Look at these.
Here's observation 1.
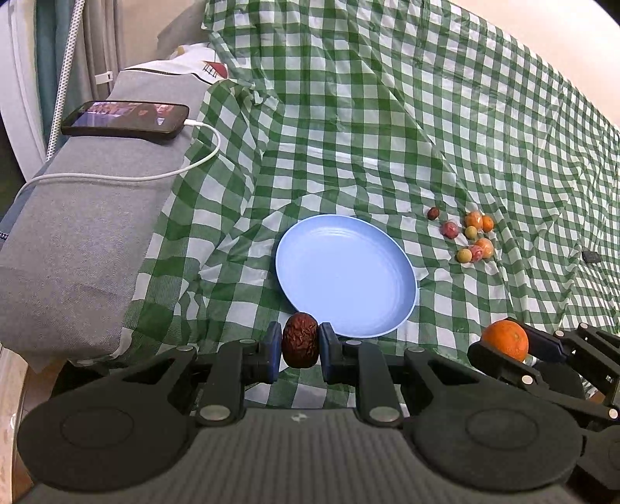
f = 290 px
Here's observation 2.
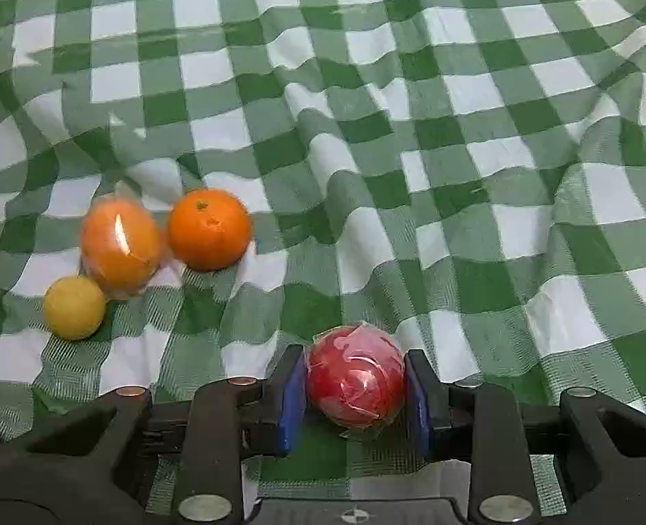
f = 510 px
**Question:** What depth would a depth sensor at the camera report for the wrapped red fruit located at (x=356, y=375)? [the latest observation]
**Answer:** 12.8 cm.

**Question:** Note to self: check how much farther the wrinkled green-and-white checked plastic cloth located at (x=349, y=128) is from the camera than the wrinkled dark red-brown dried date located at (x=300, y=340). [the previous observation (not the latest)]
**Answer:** 45.6 cm.

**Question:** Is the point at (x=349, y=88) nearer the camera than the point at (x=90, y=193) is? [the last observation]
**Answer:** No.

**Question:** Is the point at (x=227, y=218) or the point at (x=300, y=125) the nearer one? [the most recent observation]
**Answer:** The point at (x=227, y=218).

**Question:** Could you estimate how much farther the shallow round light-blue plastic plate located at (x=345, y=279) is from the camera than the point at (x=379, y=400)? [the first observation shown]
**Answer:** 32.3 cm.

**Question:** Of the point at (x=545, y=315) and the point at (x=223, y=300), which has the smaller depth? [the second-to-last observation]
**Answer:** The point at (x=223, y=300).

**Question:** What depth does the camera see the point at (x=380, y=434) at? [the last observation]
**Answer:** 15.0 cm.

